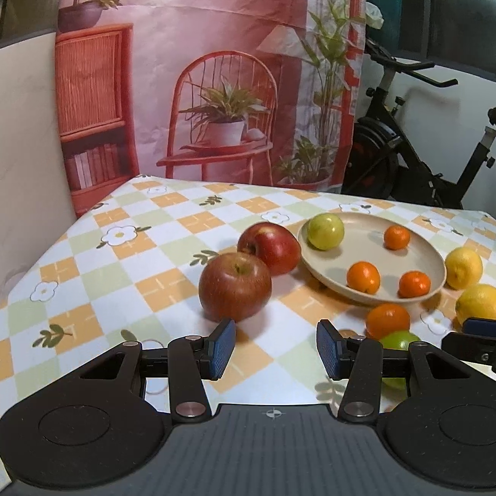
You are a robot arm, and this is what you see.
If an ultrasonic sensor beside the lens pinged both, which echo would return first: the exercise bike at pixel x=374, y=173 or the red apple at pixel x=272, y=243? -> The red apple.
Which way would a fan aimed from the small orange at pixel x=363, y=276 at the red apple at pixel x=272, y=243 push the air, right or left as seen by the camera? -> Left.
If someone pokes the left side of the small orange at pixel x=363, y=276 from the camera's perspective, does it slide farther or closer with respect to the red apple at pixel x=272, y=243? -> Farther.
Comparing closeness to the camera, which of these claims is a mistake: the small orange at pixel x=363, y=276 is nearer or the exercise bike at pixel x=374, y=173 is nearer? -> The exercise bike is nearer.
